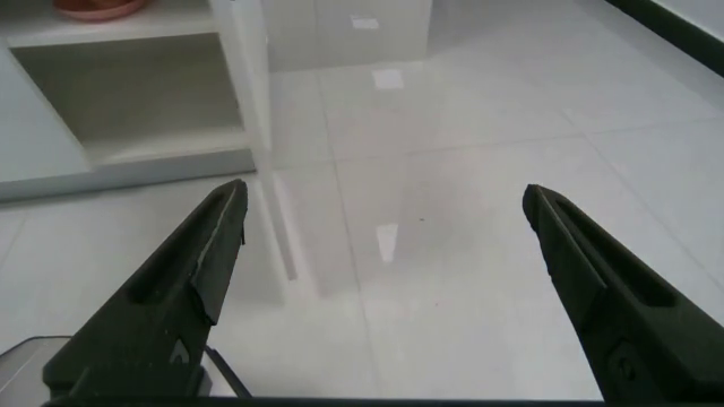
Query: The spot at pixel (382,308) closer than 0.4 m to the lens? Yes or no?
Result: No
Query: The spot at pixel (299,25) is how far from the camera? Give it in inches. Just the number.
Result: 46
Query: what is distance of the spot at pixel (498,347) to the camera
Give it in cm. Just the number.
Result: 67
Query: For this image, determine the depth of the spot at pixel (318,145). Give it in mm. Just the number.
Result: 1020
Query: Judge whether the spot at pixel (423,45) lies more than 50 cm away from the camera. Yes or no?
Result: Yes
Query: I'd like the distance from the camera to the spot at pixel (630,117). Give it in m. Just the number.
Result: 1.09
